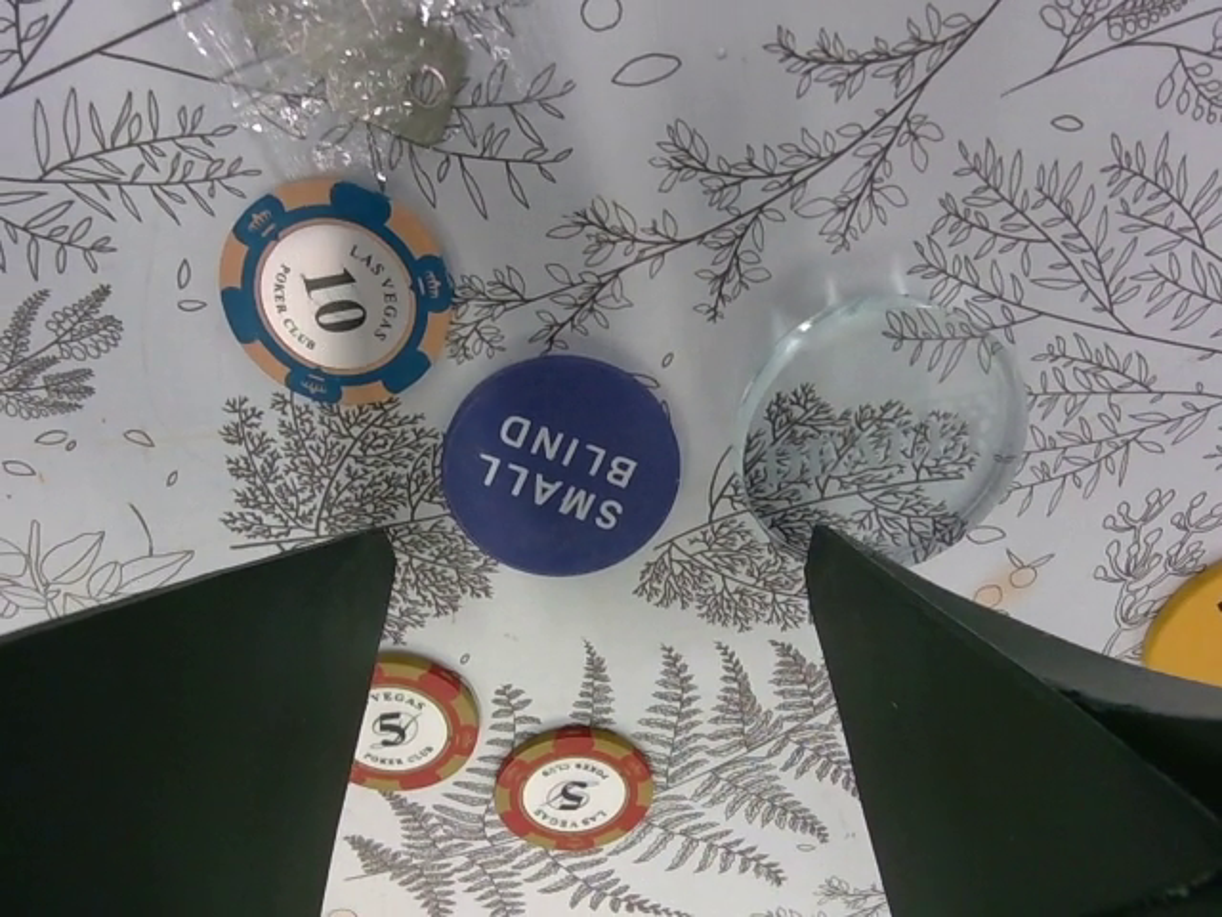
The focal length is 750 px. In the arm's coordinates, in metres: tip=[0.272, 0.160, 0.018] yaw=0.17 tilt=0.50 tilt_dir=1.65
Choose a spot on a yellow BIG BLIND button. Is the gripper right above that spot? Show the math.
Yellow BIG BLIND button: pixel (1186, 631)
Going straight down, the gripper lands at: (595, 532)
Error right in the picture ≈ 0.143 m
Error up in the picture ≈ -0.034 m
Picture right, in the arm's axes = (cos(yaw), sin(yaw)) = (cos(0.17), sin(0.17)) = (0.986, 0.169)
Picture up, in the arm's axes = (-sin(yaw), cos(yaw)) = (-0.169, 0.986)
Move = error right × picture right + error up × picture up = 0.143 × (0.986, 0.169) + (-0.034) × (-0.169, 0.986) = (0.147, -0.009) m
New position = tip + move = (0.272, 0.160) + (0.147, -0.009) = (0.419, 0.151) m
Distance to move = √(0.147² + (-0.009)²) = 0.147 m
Lined up (within 0.02 m)? 0.147 ≥ 0.02, so no
